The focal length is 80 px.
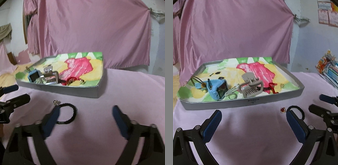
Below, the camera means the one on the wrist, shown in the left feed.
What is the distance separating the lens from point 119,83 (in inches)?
8.67

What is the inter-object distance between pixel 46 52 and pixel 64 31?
14.88 inches

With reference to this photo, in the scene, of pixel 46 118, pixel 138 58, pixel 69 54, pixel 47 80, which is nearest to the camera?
pixel 46 118

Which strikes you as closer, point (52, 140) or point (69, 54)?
point (52, 140)

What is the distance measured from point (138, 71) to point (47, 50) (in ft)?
4.66

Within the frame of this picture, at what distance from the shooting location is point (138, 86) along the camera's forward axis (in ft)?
0.65

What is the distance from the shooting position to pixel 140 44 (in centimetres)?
71.3

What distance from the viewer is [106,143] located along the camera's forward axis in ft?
0.31

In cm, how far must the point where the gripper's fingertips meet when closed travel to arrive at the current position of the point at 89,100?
5.1

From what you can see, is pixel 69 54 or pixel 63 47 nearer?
pixel 69 54

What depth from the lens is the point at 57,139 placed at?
0.351 ft

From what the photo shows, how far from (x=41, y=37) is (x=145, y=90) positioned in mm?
1272

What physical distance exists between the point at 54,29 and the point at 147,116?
3.904 ft

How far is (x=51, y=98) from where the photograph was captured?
19.4 centimetres

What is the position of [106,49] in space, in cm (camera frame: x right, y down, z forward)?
(29.5, -41.3, 88.3)

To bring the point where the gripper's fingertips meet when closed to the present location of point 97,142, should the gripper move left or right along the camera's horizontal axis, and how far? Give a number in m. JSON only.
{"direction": "right", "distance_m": 0.018}

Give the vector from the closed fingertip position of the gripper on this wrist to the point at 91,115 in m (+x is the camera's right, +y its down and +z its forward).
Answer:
(0.011, 0.025, 0.019)

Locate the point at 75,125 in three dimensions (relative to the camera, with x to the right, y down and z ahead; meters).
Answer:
(-0.014, 0.080, 0.131)

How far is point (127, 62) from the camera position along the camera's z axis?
88.4cm

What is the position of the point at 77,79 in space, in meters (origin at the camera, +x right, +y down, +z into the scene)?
(-0.017, -0.009, 0.245)

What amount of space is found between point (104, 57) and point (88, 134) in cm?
95.6

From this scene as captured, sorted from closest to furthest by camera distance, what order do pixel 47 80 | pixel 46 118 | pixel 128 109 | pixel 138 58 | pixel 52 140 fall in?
pixel 46 118, pixel 52 140, pixel 128 109, pixel 47 80, pixel 138 58

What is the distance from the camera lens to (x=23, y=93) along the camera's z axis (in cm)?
21.7

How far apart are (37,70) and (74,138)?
0.840 ft

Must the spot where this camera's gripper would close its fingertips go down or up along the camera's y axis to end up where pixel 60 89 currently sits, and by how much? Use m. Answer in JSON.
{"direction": "up", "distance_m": 0.025}

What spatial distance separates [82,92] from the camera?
0.18 metres
